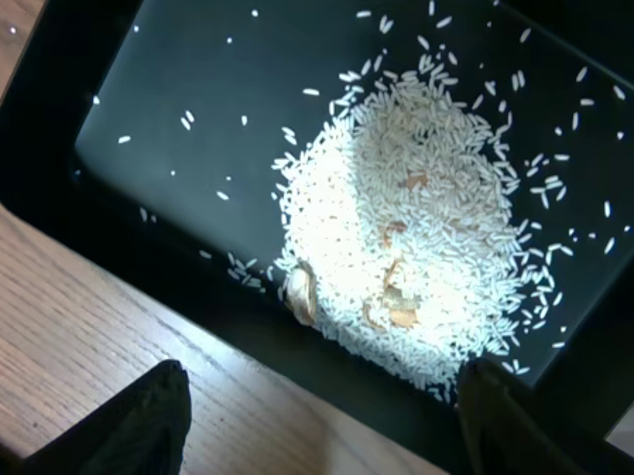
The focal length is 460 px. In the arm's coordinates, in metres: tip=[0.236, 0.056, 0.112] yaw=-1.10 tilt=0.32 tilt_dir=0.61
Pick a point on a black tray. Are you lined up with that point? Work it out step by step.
Black tray: pixel (75, 94)
Going straight down, the gripper lands at: (329, 259)
Offset right in the picture ≈ -0.114 m
Offset up in the picture ≈ 0.074 m
Picture right, in the arm's axes = (cos(yaw), sin(yaw)) = (cos(-1.10), sin(-1.10)) = (0.454, -0.891)
Picture up, in the arm's axes = (-sin(yaw), cos(yaw)) = (0.891, 0.454)
Move = offset right × picture right + offset up × picture up = -0.114 × (0.454, -0.891) + 0.074 × (0.891, 0.454) = (0.014, 0.135) m
New position = tip + move = (0.236, 0.056) + (0.014, 0.135) = (0.250, 0.191) m
Length of the move = √(0.014² + 0.135²) = 0.136 m
Lined up (within 0.02 m)? 0.136 ≥ 0.02, so no
